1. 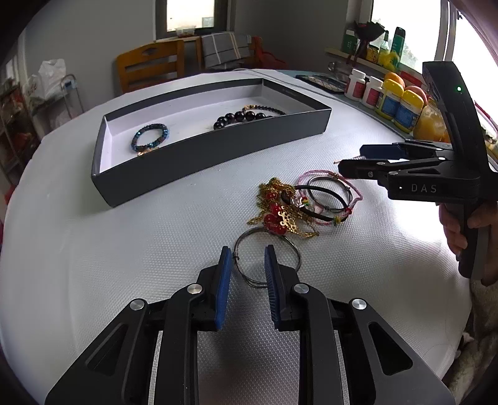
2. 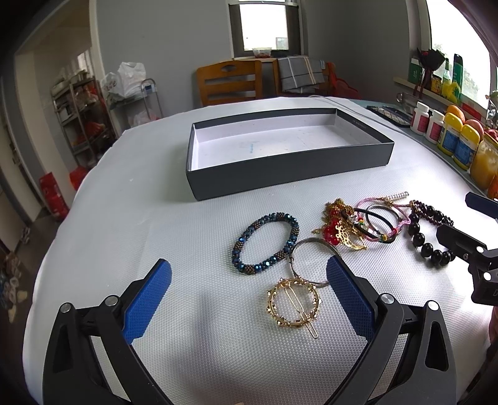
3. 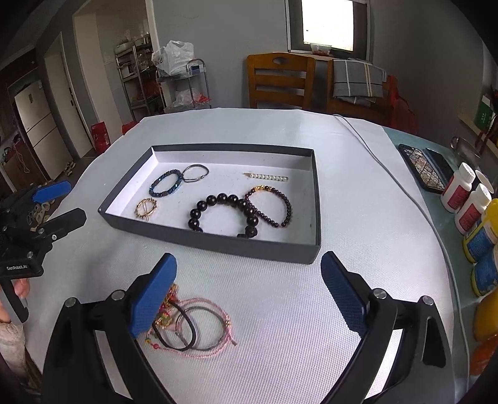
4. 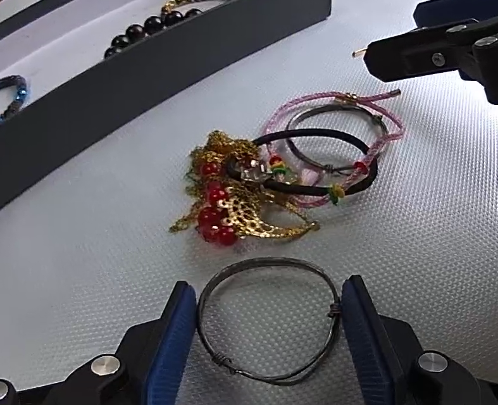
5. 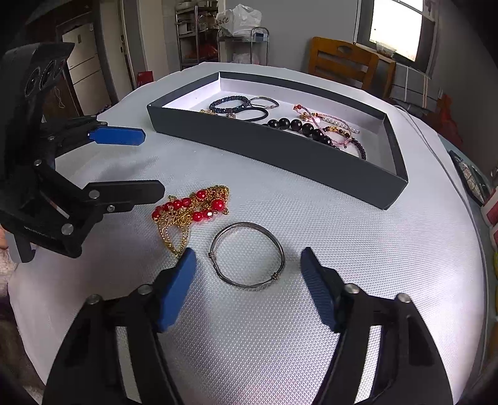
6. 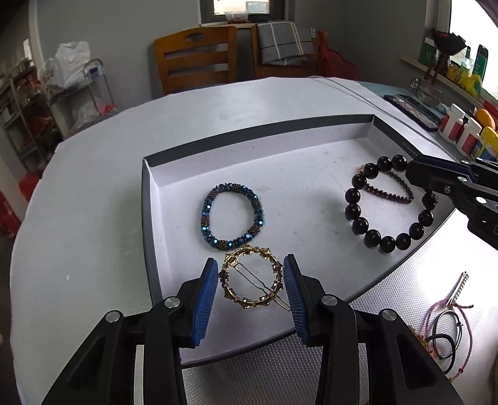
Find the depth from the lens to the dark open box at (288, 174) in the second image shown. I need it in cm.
21.7

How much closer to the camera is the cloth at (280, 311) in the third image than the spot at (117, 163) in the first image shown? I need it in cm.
2.6

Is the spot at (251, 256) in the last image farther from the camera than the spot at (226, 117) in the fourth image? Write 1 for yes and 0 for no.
0

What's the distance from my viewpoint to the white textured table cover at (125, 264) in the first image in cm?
11.7

